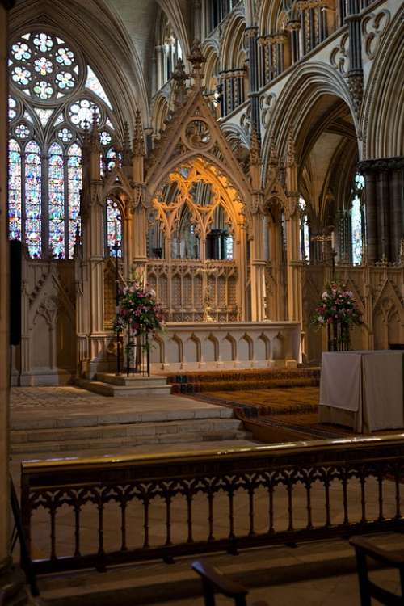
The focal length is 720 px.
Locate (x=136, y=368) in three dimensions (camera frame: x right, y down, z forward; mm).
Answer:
(-1014, 1001, 11102)

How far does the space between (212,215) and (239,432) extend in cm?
569

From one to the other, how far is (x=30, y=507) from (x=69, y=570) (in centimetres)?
37

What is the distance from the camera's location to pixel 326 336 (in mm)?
13578

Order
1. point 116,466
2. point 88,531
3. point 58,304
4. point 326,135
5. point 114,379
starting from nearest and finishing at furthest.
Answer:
point 116,466 < point 88,531 < point 114,379 < point 58,304 < point 326,135

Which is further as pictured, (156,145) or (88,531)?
(156,145)

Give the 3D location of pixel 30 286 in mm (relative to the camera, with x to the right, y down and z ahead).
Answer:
(-2957, -285, 12422)

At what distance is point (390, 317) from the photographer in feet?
46.0

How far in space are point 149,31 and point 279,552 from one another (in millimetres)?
25062

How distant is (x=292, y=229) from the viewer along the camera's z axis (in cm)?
1259

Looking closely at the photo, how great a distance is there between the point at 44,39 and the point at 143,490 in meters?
25.0

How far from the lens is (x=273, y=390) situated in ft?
33.9

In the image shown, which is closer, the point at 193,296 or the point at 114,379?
the point at 114,379

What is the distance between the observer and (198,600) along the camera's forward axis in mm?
3309

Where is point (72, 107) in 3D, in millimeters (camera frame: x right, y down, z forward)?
(-4689, -7085, 26078)

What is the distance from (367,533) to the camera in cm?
397

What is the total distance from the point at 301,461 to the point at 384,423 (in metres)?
3.08

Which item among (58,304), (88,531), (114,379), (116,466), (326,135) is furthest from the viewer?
(326,135)

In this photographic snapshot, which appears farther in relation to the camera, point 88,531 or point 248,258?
point 248,258

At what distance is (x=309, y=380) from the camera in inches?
431

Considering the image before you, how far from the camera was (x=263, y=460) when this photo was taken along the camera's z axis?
3850mm

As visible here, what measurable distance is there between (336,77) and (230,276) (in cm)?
644

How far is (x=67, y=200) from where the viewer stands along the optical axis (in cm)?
2523
